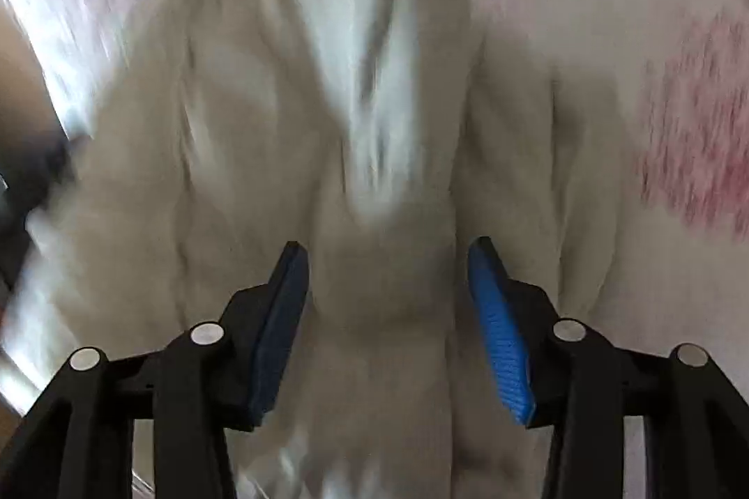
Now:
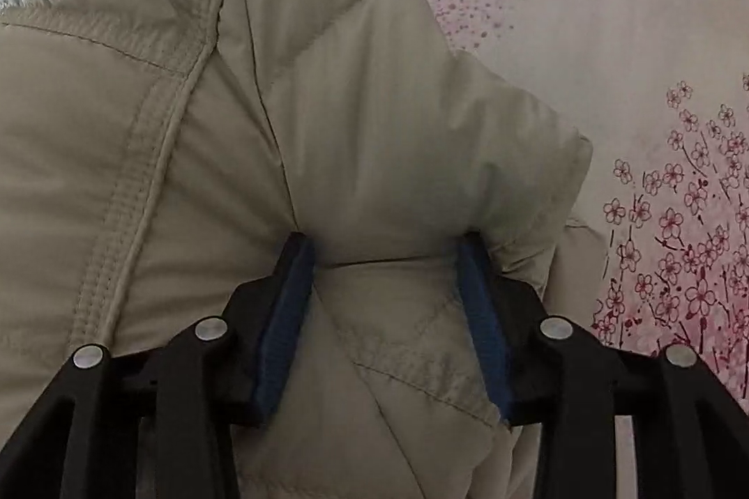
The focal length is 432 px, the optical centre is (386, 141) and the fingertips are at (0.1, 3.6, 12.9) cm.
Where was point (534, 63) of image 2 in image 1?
[567, 29]
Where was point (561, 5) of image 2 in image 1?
out of view
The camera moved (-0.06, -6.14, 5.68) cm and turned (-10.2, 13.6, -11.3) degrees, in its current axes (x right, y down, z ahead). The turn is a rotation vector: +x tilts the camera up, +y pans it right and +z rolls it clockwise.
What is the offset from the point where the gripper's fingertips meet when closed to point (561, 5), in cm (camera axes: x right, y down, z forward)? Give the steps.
In image 1: out of view, so can't triangulate
Depth ≈ 21.2 cm
Right of the camera ≈ 9.5 cm
Down from the camera ≈ -7.4 cm
From the fingertips = (right, down, depth) − fingertips = (9.5, -7.4, 21.2) − (0.1, 3.6, 12.9) = (9.4, -11.0, 8.3) cm
If I closed now, would that point be between the fingertips? no
